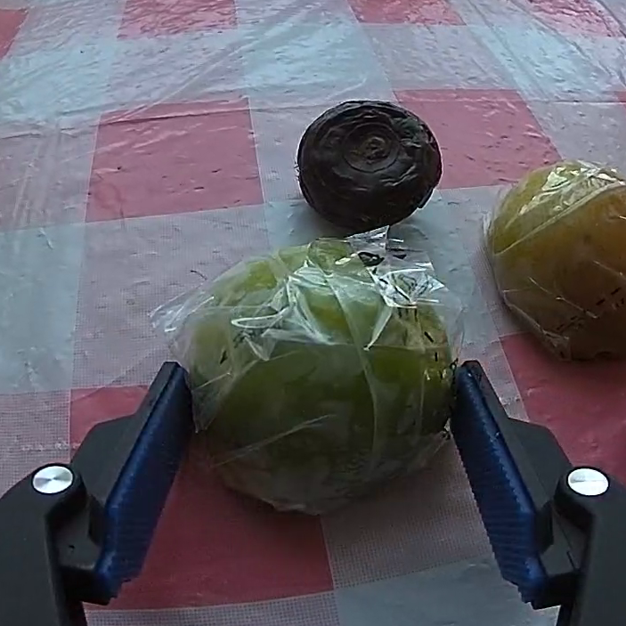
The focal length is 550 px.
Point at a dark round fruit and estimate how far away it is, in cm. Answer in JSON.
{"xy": [370, 164], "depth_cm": 15.1}
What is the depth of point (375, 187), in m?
0.147
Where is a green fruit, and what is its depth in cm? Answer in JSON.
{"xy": [316, 361], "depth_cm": 9.6}
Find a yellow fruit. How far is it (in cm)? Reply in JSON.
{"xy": [583, 252], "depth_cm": 13.0}
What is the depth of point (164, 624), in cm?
9.1
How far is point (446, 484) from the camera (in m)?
0.116
